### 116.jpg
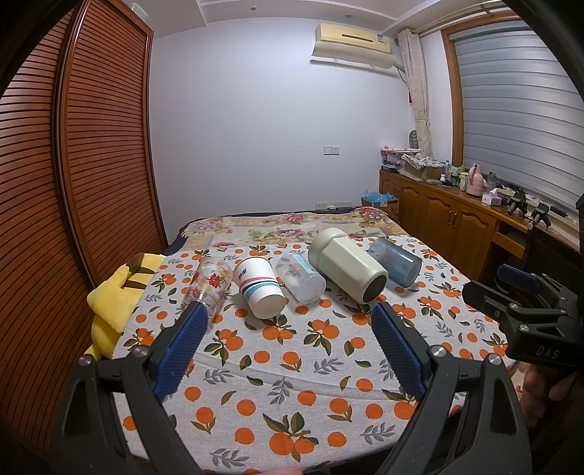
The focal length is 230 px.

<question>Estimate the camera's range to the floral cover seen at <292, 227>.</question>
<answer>1.37 m</answer>
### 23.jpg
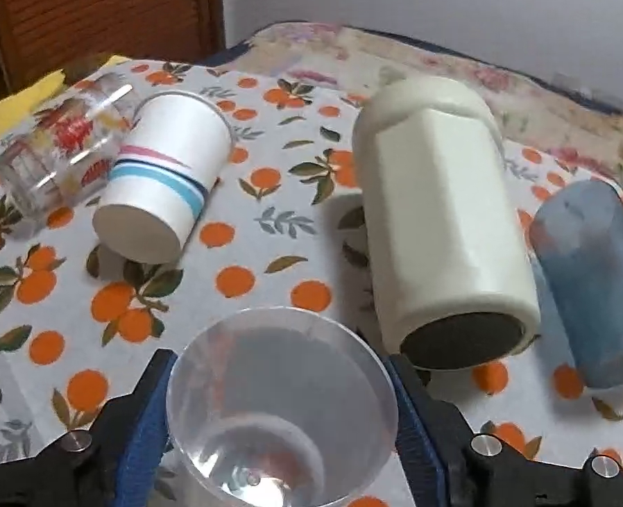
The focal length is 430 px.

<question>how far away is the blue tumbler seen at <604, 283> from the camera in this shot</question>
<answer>0.17 m</answer>
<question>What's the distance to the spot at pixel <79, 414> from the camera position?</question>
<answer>0.16 m</answer>
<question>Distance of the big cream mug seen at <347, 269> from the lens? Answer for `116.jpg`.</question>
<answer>0.34 m</answer>
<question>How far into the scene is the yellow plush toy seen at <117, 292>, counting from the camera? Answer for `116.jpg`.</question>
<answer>0.45 m</answer>
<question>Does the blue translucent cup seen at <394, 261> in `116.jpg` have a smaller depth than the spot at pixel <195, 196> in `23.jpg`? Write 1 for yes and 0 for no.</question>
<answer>0</answer>
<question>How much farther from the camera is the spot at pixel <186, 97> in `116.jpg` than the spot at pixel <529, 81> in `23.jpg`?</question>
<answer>0.55 m</answer>
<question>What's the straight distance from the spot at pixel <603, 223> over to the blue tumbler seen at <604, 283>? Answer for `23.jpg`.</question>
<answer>0.03 m</answer>
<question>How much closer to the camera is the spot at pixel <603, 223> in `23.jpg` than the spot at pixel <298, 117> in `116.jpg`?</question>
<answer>1.79 m</answer>
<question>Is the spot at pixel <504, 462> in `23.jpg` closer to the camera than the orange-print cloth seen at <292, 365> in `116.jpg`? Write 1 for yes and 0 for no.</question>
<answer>1</answer>
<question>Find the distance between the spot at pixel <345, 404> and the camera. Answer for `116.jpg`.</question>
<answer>0.19 m</answer>
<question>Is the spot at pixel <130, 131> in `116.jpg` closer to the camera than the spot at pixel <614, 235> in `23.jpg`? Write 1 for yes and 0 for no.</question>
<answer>0</answer>
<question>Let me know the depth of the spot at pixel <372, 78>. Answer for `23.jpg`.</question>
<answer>1.02 m</answer>
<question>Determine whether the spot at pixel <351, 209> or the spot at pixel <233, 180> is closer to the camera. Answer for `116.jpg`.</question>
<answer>The spot at pixel <351, 209></answer>
